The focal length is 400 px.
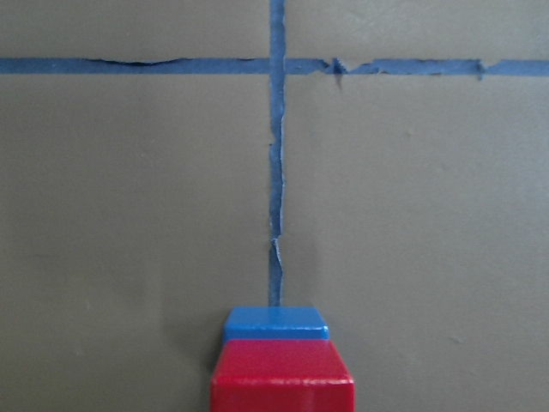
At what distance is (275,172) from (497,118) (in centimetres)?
15.1

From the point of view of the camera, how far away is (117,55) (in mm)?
251

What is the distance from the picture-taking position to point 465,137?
0.853ft

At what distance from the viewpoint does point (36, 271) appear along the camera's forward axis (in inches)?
9.75

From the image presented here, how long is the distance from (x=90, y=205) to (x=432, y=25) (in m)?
0.25

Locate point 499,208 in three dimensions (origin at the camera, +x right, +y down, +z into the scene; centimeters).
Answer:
(14.7, 0.0, 26.1)

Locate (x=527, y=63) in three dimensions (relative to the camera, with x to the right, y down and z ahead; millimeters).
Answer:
(166, -95, 261)

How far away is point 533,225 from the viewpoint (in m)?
0.26

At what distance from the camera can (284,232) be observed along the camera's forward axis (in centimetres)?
25.4

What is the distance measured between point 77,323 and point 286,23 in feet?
0.75

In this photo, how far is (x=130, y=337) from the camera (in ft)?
0.82

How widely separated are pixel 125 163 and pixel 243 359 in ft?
0.47

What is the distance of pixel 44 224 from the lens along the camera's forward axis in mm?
248

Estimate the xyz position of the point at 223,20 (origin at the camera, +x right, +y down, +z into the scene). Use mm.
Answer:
(-33, -120, 254)

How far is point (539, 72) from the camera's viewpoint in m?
0.26

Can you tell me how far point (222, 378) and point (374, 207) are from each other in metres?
0.15

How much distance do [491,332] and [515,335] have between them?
17mm

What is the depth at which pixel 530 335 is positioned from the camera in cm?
26.0
